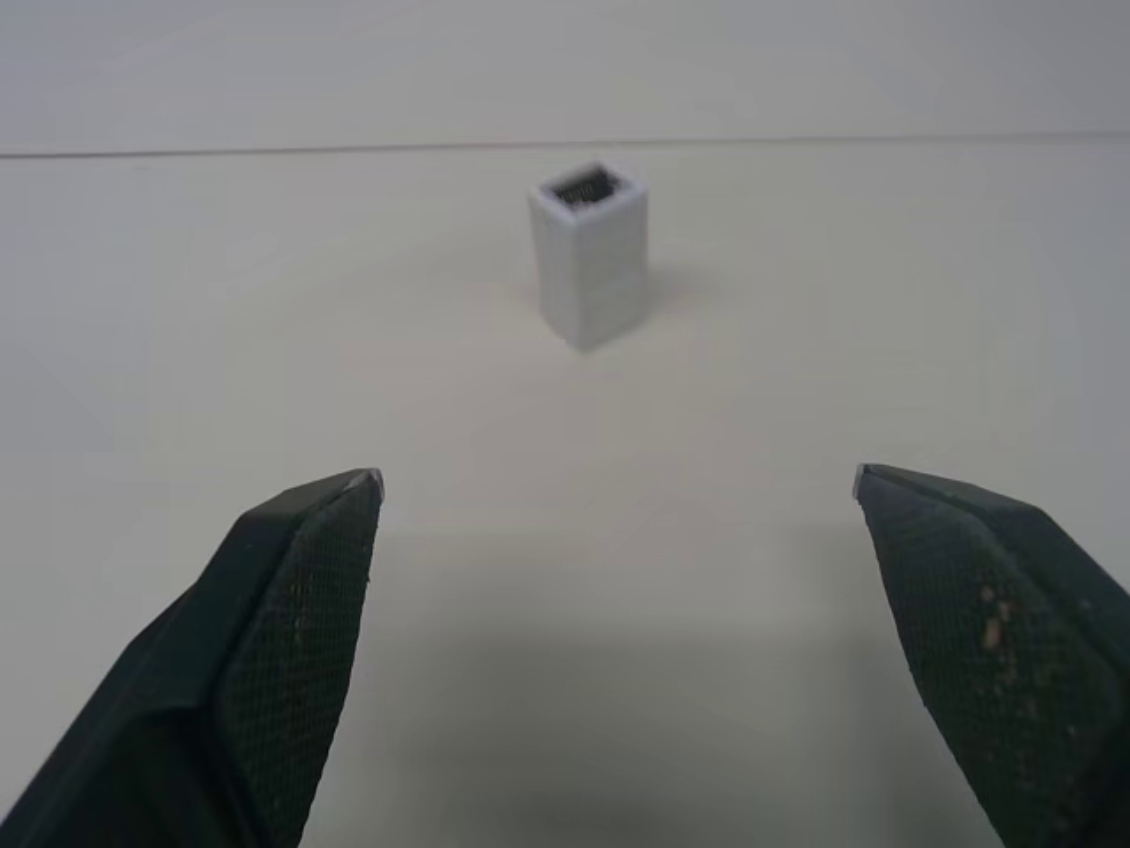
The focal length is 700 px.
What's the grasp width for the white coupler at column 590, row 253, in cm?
about 2.6 centimetres

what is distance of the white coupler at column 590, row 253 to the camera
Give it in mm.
about 148 millimetres

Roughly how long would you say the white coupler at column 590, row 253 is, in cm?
about 4.1 centimetres

